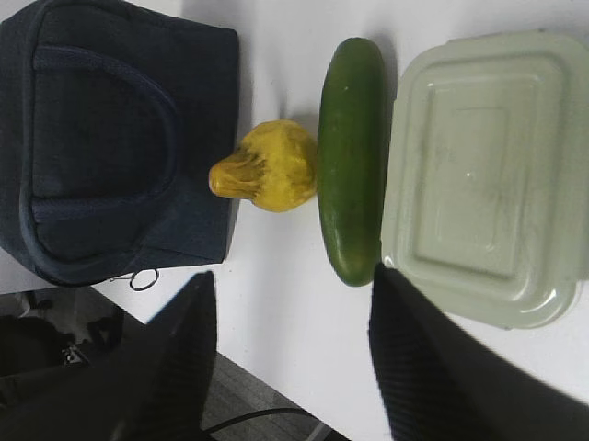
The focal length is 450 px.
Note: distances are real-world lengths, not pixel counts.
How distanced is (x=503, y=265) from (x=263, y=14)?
0.320 meters

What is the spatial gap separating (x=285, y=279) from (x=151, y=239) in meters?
0.126

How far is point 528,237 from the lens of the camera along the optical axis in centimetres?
21.0

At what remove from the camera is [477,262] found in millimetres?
226

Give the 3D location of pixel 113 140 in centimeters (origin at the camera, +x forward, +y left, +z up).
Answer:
(33.6, 13.5, 4.7)

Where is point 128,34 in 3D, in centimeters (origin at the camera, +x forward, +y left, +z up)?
(36.0, 13.3, 13.4)

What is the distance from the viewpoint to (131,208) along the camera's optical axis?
338 mm

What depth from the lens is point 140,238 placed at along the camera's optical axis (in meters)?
0.401

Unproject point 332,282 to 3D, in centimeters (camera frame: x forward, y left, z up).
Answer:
(36.5, -2.9, -6.4)

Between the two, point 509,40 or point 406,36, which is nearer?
point 509,40

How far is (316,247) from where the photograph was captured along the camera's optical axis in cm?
37.8

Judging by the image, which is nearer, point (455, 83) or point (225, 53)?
point (455, 83)

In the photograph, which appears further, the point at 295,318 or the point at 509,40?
the point at 295,318

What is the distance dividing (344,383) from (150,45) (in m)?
0.314

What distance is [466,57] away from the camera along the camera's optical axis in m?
0.232

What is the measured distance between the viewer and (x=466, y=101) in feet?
0.760

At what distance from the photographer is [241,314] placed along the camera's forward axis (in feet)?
1.458

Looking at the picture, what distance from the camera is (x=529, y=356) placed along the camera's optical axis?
0.869 ft

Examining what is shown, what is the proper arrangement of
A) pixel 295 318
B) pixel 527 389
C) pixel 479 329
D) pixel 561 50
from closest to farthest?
1. pixel 527 389
2. pixel 561 50
3. pixel 479 329
4. pixel 295 318

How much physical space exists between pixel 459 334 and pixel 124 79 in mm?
315

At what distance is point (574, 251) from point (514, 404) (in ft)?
0.537

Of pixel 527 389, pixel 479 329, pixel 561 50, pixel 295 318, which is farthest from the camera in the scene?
pixel 295 318

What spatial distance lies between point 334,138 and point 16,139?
0.759 ft
